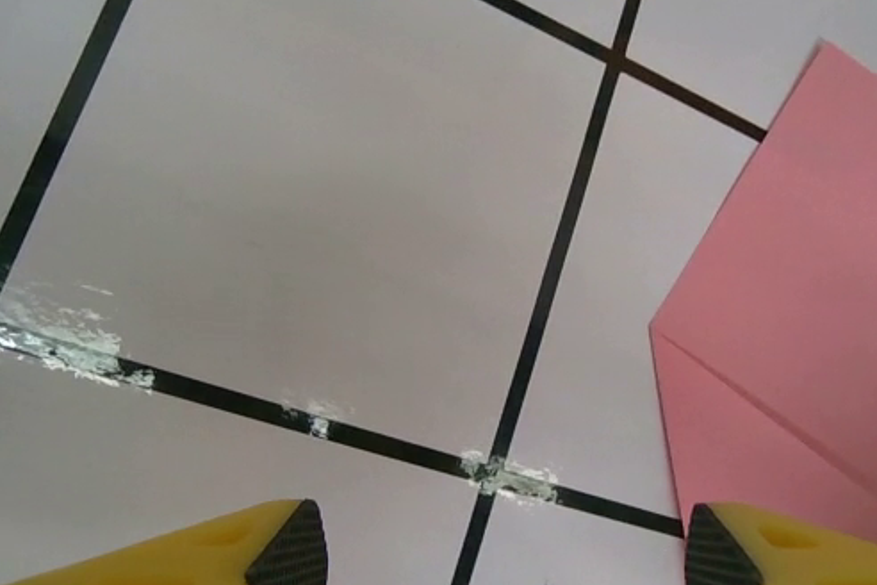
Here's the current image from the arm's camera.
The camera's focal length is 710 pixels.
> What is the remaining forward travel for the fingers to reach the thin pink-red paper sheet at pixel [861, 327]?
About 94 millimetres, forward only.
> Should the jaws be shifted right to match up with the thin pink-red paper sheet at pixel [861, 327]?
yes
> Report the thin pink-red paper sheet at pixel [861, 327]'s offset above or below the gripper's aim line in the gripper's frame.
Go 23 millimetres down.
